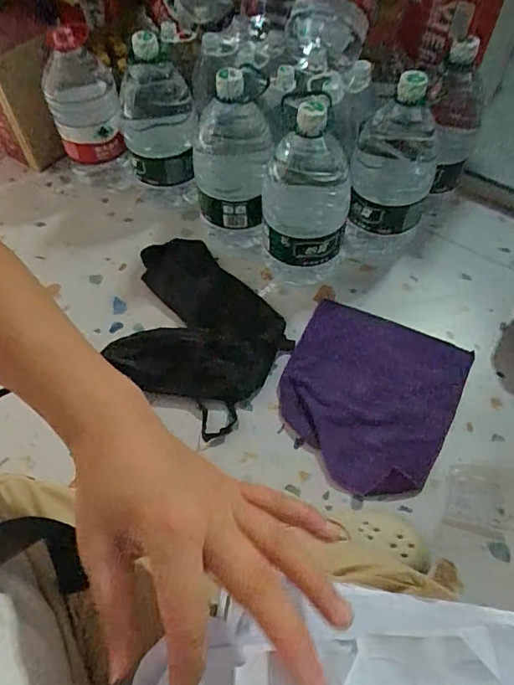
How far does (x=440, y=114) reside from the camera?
3.147ft

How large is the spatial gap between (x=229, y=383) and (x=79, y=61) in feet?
2.339

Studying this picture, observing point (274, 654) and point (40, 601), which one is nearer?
point (274, 654)

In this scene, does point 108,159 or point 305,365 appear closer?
point 305,365

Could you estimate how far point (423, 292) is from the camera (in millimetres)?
1021

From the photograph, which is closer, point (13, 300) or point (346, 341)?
point (13, 300)

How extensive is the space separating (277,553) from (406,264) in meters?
0.903

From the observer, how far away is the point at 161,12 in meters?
1.055

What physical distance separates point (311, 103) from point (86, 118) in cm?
51.7

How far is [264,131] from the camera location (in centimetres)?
93.7

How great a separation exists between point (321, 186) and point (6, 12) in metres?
0.733

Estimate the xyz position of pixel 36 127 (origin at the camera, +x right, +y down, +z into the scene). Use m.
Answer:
(-0.482, -0.469, 1.097)

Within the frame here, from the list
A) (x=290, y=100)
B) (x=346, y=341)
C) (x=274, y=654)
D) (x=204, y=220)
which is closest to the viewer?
(x=274, y=654)

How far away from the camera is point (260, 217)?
989 mm

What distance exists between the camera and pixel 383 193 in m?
1.035

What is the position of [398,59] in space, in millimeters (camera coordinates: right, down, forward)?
(293, -589, 1043)

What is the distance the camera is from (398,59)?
1047 millimetres

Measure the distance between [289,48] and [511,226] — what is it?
585 mm

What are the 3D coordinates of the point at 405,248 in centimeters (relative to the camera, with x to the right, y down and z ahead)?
(31.1, -19.7, 105.2)

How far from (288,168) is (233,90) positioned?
0.171 m

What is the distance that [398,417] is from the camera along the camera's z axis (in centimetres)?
88.1

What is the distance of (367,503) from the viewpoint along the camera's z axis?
798 mm

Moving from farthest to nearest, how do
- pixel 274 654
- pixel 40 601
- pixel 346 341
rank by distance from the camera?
pixel 346 341, pixel 40 601, pixel 274 654
